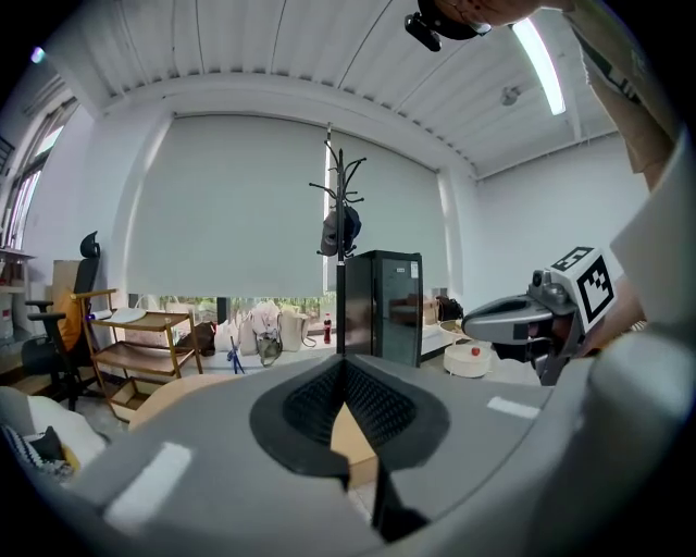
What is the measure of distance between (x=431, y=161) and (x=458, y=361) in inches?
104.27

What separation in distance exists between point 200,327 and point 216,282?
1.186 feet

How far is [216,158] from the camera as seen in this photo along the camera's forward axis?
3.431 feet

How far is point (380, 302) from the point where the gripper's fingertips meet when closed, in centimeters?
80.6

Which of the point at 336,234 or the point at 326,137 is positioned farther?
the point at 326,137

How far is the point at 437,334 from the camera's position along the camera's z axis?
1.688 m

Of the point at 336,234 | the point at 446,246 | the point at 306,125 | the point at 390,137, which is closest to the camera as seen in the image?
the point at 336,234

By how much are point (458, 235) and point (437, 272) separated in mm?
626

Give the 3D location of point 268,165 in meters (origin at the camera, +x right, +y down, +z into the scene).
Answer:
(-0.702, -1.004, 1.237)

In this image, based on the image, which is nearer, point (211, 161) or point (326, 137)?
point (211, 161)

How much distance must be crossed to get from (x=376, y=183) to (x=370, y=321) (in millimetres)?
1525

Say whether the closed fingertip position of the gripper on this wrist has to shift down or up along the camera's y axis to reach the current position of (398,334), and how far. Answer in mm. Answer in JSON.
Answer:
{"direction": "down", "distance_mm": 299}

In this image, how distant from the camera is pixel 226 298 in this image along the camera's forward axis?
1.116 m

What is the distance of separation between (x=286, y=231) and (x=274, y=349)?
92.5 centimetres

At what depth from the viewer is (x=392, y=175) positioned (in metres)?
1.782

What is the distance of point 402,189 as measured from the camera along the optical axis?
1.837 m

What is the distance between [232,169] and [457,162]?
9.994ft

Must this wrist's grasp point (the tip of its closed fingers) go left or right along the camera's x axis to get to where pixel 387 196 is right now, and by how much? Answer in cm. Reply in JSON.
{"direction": "right", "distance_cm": 46.8}

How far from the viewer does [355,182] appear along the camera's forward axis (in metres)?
1.566

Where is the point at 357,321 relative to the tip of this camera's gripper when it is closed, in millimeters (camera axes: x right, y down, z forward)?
(68, 245, 955)

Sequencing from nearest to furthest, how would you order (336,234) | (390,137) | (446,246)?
(336,234) → (390,137) → (446,246)

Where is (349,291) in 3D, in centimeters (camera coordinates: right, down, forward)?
(2.7, 10.3, 117.1)

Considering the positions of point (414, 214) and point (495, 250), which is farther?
point (495, 250)

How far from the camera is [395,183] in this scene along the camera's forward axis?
1791 mm

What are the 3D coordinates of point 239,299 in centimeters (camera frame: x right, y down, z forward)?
(-91.4, 19.9, 126.7)

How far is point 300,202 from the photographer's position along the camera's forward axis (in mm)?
1354

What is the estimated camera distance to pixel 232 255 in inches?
44.29
